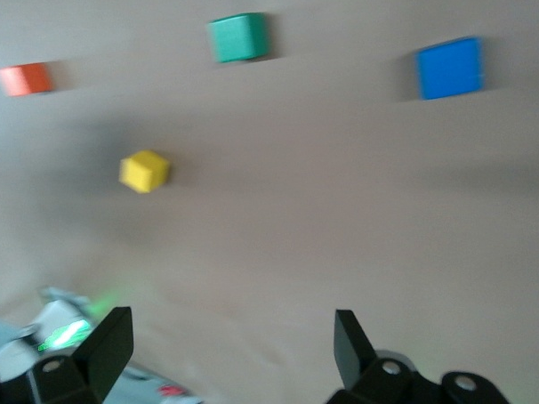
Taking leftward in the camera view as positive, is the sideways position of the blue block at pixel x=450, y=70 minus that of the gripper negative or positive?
negative
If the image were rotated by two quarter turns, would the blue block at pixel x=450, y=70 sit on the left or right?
left
